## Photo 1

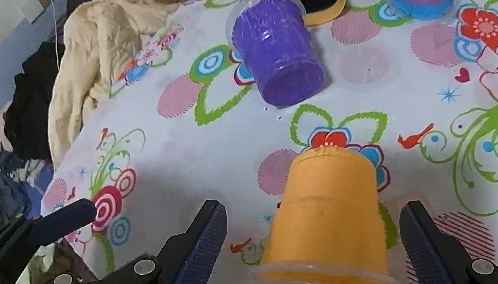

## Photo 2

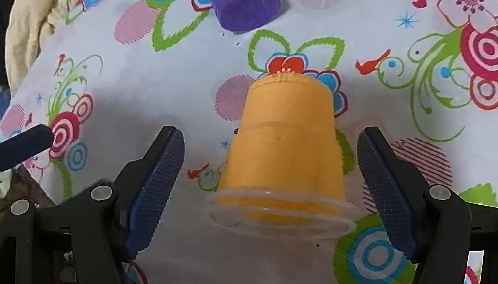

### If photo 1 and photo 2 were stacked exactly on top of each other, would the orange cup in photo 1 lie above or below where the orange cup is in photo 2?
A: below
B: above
A: below

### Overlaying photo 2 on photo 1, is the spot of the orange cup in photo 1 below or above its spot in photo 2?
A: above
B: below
B: below

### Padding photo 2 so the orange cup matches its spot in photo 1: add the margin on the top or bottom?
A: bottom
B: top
B: top

